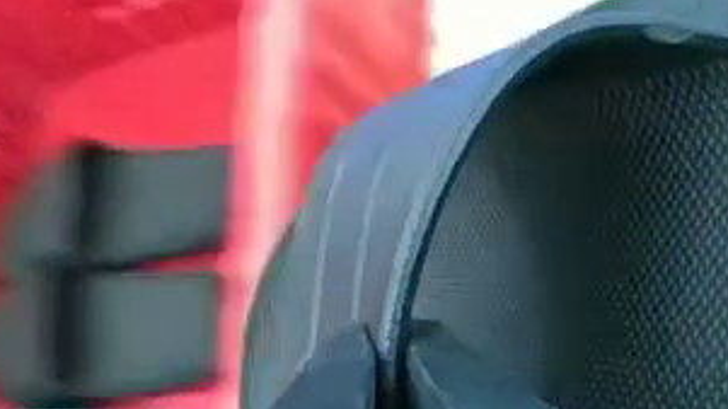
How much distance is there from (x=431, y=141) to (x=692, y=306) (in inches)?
2.73

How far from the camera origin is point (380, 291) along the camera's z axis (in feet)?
0.326

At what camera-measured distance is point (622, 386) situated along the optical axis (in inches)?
5.92

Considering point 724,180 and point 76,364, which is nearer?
point 724,180

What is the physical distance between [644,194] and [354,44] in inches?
10.19

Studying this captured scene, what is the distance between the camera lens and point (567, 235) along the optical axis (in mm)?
155

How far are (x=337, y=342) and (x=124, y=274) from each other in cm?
49.6

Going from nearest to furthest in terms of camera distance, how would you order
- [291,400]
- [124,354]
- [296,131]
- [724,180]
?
[291,400], [724,180], [296,131], [124,354]

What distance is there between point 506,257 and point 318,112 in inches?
7.05

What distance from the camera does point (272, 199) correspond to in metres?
0.289

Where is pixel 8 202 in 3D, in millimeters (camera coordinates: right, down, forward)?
(-309, -2, 662)

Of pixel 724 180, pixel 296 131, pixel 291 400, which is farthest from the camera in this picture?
pixel 296 131

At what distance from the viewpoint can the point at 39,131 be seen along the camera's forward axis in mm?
702

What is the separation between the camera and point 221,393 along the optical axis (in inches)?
20.13

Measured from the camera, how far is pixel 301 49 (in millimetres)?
314

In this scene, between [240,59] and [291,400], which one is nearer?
[291,400]

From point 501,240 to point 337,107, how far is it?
0.680ft

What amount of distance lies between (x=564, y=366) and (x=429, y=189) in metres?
0.071

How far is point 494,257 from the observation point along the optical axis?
154mm

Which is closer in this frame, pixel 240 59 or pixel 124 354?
pixel 124 354

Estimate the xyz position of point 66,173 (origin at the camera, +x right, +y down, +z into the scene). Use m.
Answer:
(-0.224, -0.024, 0.577)

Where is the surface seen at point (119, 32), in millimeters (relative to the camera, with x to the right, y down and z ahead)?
(-204, -143, 644)

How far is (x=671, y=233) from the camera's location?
0.147 meters
